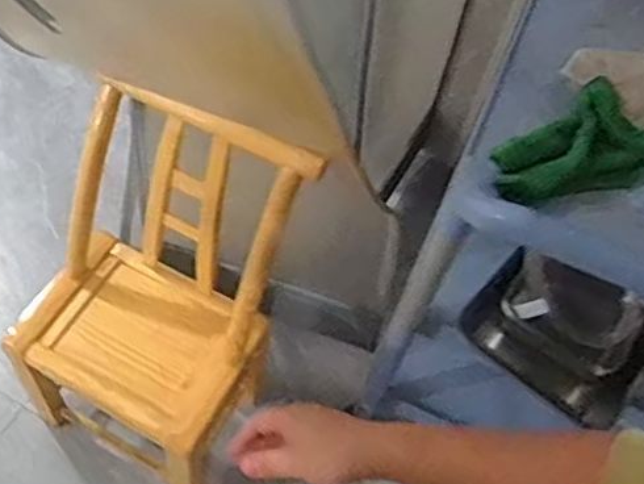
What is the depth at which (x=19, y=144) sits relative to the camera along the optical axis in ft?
6.615

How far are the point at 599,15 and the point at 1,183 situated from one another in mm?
1474

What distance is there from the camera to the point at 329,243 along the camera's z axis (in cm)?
140.6

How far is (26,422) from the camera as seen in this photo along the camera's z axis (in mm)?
1584

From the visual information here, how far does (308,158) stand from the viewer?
1107 mm

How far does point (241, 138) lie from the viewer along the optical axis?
1.120 meters

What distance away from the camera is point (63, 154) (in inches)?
80.24

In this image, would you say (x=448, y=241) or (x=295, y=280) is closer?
(x=448, y=241)

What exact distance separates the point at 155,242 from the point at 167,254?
0.280 feet

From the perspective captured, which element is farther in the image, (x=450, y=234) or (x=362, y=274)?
(x=362, y=274)

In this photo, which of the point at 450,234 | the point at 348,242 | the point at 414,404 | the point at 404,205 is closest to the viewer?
the point at 450,234

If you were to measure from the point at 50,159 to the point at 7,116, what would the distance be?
0.204 m

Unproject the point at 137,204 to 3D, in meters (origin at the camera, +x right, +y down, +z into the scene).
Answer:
(-0.361, -0.073, 1.430)

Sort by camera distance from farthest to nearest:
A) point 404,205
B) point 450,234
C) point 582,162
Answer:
point 404,205, point 450,234, point 582,162

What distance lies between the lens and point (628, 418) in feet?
4.211

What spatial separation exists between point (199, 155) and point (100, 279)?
1.198 feet

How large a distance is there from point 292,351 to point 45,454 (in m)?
0.589

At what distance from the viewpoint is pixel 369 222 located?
4.430 feet

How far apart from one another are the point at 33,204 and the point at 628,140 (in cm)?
146.2

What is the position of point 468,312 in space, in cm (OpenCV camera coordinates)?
(24.5, 11.7, 127.5)

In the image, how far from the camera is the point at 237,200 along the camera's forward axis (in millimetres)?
1454

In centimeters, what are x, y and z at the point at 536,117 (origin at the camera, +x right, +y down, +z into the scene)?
(33.3, -19.4, 117.5)

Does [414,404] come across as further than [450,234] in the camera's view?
Yes
